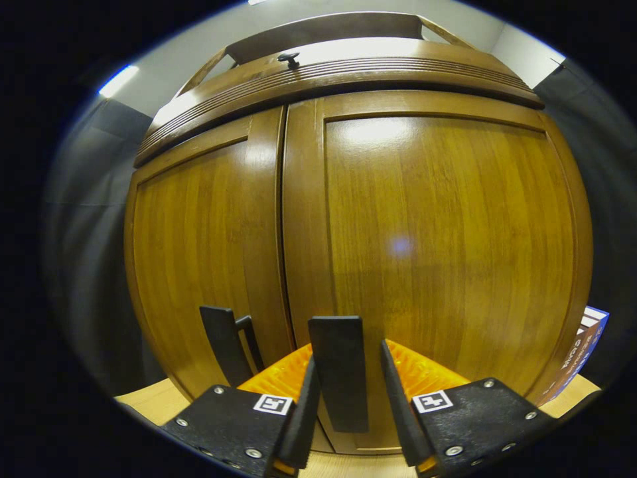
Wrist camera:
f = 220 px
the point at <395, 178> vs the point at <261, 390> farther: point at <395, 178>
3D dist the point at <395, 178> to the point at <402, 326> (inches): 5
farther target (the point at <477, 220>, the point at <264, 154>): point at <264, 154>
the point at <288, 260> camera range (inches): 6
